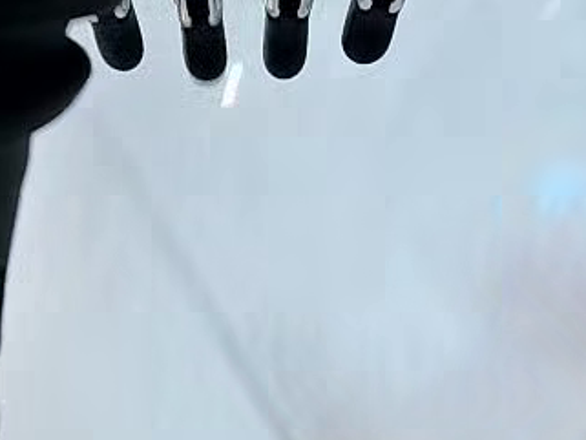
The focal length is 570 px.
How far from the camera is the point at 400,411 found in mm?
513

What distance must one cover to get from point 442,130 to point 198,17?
43.7 cm

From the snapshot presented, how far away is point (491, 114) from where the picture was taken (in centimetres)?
56.8

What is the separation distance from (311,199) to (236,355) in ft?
0.520

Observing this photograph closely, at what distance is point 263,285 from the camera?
533mm

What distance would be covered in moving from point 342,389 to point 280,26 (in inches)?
15.97

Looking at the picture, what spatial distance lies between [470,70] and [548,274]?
0.207m

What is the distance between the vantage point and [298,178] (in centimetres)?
54.8

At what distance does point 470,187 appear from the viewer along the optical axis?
54.9cm

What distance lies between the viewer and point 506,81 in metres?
0.574

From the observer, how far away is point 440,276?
0.530m

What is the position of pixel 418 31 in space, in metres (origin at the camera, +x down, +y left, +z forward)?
(-0.193, -0.128, 0.594)

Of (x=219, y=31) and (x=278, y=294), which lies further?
(x=278, y=294)

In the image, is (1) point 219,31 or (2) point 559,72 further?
(2) point 559,72

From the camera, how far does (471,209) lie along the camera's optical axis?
1.782 feet

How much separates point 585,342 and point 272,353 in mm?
265

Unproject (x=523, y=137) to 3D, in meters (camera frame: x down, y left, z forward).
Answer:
(-0.078, -0.214, 0.560)

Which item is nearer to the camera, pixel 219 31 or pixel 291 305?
pixel 219 31

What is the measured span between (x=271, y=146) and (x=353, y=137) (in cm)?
7.9

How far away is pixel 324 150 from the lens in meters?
0.553

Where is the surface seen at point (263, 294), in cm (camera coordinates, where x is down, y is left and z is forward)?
(6.9, 2.7, 53.1)
